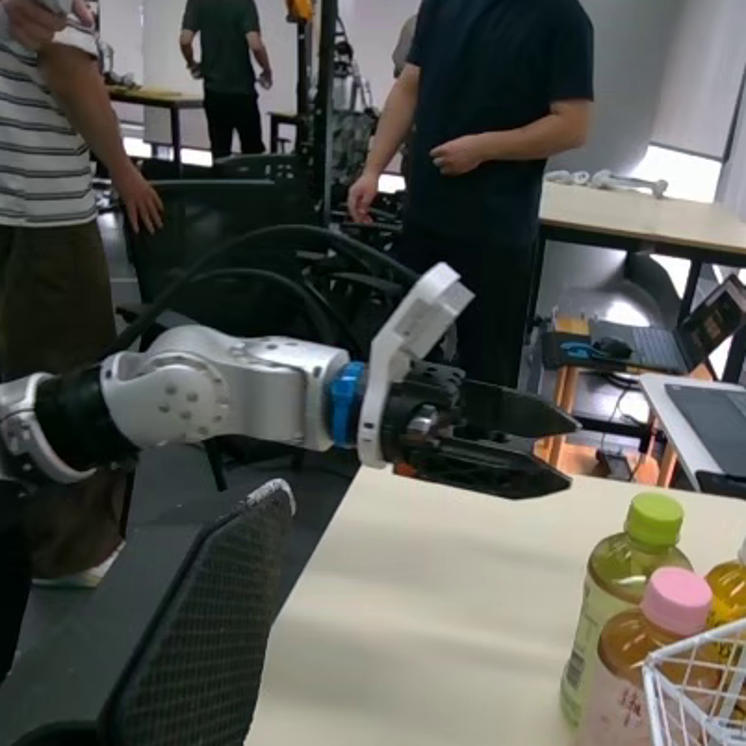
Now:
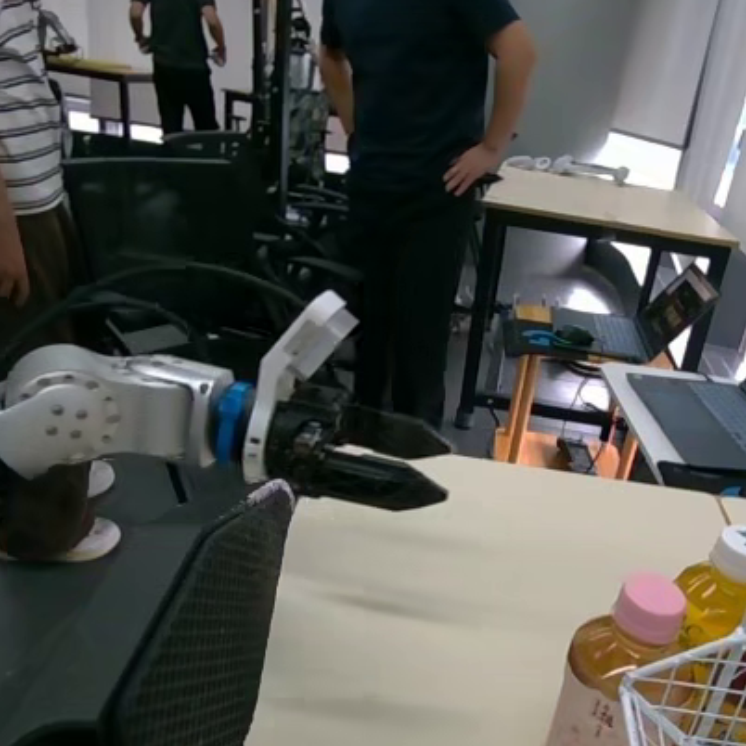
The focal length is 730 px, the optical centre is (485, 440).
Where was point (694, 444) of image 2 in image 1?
[734, 454]
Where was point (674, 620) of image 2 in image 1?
[701, 613]
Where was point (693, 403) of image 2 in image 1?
[732, 414]
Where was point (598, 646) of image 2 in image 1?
[627, 638]
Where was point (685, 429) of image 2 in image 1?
[724, 439]
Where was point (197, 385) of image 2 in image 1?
moved
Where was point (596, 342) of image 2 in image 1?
[635, 354]
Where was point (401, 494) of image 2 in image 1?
moved
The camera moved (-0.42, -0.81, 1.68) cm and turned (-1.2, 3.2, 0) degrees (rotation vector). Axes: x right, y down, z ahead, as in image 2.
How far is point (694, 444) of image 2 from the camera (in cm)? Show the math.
Match in image 1: (734, 454)
Lens distortion: small
Corrected for the turn = (734, 454) rotated by (1.2, -3.2, 0) degrees = (689, 439)
Parallax in x = 689 - 694 = -5 px, too small to triangulate
Depth: about 110.6 cm
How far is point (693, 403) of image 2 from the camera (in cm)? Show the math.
Match in image 1: (732, 414)
Lens distortion: small
Corrected for the turn = (732, 414) rotated by (1.2, -3.2, 0) degrees = (688, 399)
Parallax in x = 688 - 693 = -5 px, too small to triangulate
Depth: about 124.9 cm
